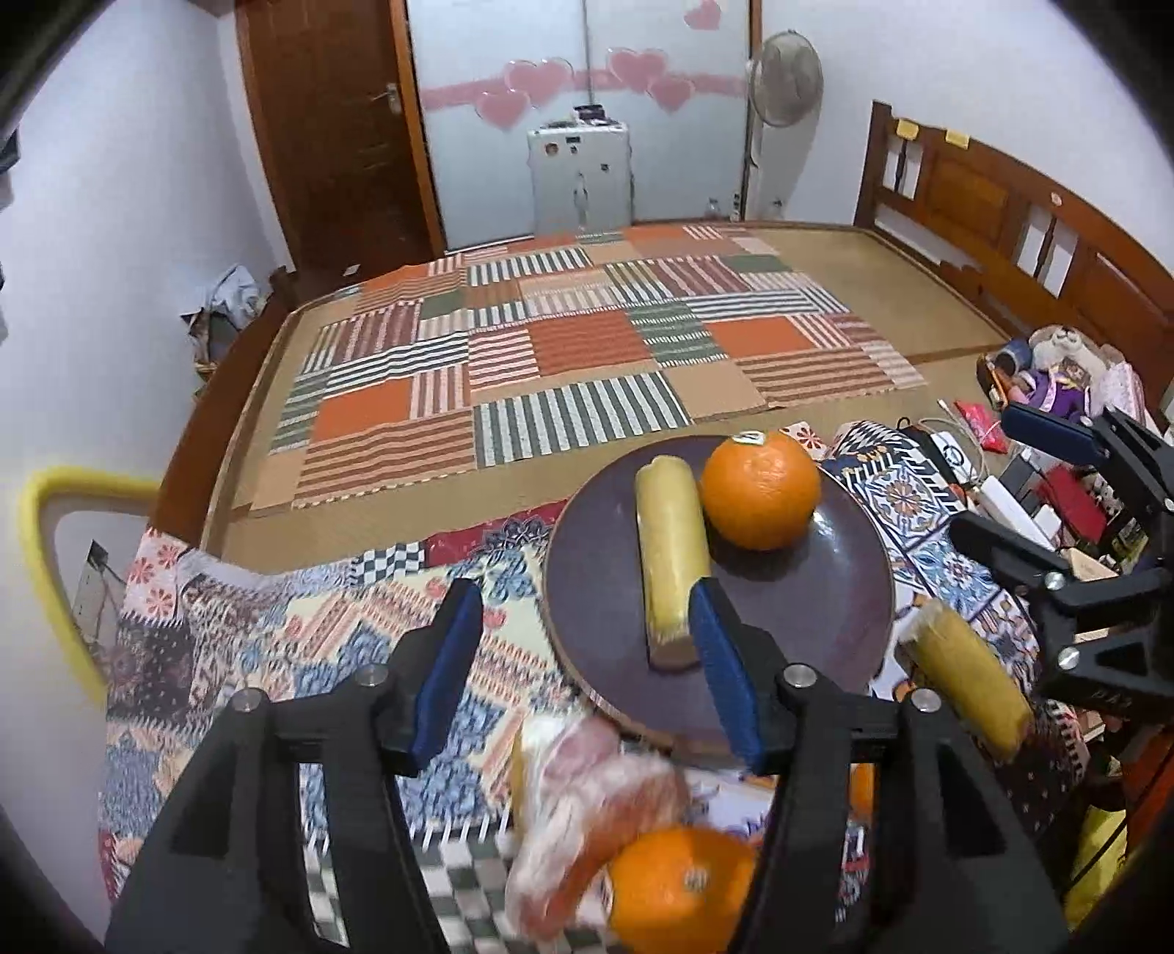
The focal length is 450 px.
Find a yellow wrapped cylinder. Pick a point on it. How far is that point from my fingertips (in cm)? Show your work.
Where the fingertips would meet: pixel (587, 590), depth ≈ 13.1 cm
Yellow wrapped cylinder: pixel (670, 547), depth ≈ 21.9 cm
Ahead = object depth - fingertip depth = 21.9 - 13.1 = 8.8 cm
Right of the fingertips ≈ 4.1 cm
Down from the fingertips ≈ 0.2 cm
Total distance = √(ahead² + right² + down²) = √(8.8² + 4.1² + 0.2²) = 9.7 cm
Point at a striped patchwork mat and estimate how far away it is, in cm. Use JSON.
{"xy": [573, 368], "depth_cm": 69.8}
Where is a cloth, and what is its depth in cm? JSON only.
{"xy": [294, 646], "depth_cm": 23.0}
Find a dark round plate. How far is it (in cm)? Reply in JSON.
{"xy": [808, 610], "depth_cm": 22.1}
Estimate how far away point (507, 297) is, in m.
0.88
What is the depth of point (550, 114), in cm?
142.6
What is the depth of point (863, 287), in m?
0.91
